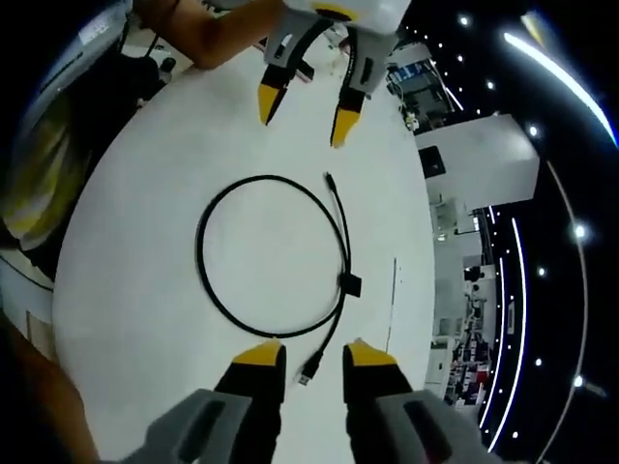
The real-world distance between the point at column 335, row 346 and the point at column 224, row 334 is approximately 18 centimetres.
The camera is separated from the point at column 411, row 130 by 119 centimetres.
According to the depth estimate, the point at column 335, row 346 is 29 centimetres from the camera.
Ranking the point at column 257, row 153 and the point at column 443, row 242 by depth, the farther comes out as the point at column 443, row 242.
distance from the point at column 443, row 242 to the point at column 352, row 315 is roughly 102 centimetres
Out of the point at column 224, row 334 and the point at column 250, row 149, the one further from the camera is the point at column 250, row 149.
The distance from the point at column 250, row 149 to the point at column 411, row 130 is 145 centimetres.
